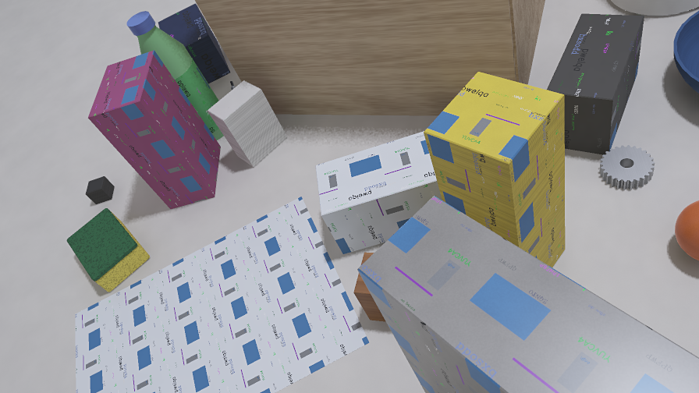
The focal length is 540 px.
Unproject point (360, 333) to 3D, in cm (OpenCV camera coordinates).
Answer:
(1.0, 12.8, 50.2)

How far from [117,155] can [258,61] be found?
288mm

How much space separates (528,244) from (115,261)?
45.6 cm

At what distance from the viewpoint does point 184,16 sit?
0.865 metres

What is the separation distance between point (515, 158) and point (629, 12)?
0.457 metres

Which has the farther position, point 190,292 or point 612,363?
point 190,292

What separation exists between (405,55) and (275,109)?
8.82 inches

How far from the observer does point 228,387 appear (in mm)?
508

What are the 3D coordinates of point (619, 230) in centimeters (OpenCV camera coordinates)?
(24.5, 3.1, 48.9)

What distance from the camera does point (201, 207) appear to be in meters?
0.677

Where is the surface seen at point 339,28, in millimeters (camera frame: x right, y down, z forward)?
(-11, -185, 593)

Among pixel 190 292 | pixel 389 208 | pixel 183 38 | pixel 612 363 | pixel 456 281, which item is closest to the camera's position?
pixel 612 363

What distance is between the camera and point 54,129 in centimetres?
91.2

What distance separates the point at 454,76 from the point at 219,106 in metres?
0.281

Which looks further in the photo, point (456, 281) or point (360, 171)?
point (360, 171)

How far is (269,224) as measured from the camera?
2.044ft

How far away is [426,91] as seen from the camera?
24.68 inches

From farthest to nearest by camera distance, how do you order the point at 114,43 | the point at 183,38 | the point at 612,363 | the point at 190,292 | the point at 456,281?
the point at 114,43 → the point at 183,38 → the point at 190,292 → the point at 456,281 → the point at 612,363

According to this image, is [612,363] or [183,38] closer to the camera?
[612,363]

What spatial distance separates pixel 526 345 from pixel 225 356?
376 mm

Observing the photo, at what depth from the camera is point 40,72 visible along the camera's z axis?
3.501 feet

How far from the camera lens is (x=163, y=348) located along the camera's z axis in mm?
559

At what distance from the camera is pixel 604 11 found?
680 millimetres
